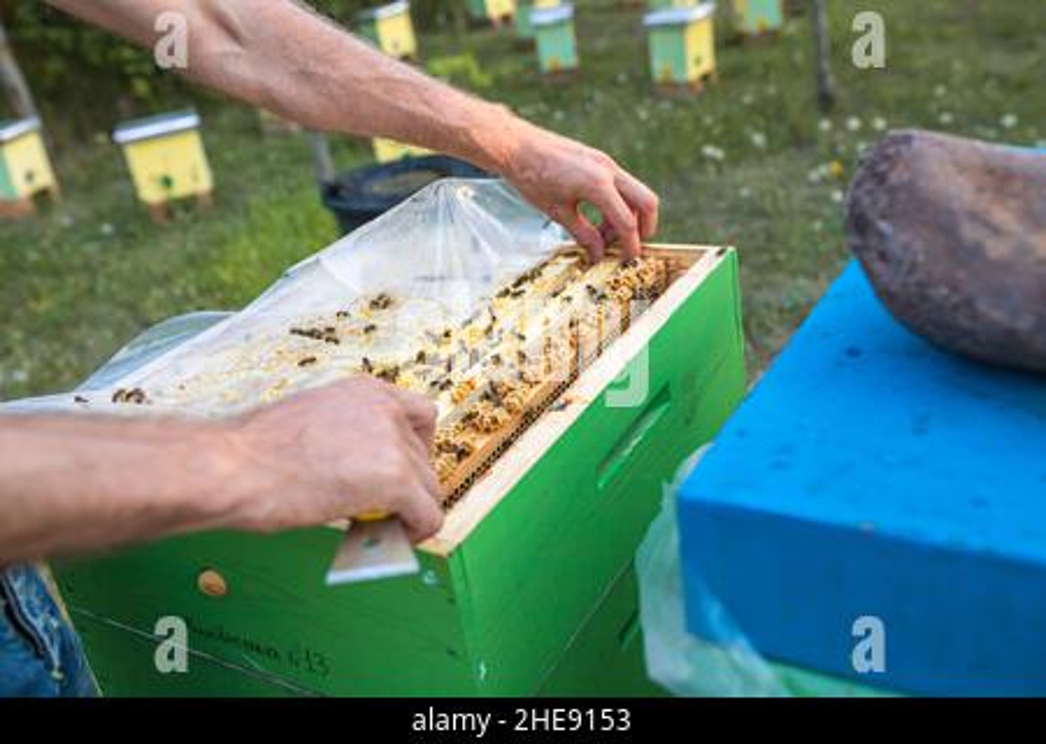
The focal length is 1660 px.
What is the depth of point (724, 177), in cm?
584.0
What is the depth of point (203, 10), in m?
3.02
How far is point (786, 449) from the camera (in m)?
2.32
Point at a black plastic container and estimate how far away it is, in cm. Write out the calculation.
Pixel: (389, 187)
Endpoints: (324, 205), (486, 173)
Size in the image = √((486 − 324)² + (205 − 173)²) = 165 px
Real size ≈ 42.0 cm
Distance = focal length × real size ÷ size in the image = 1660 × 42.0 ÷ 165 = 422.5 cm
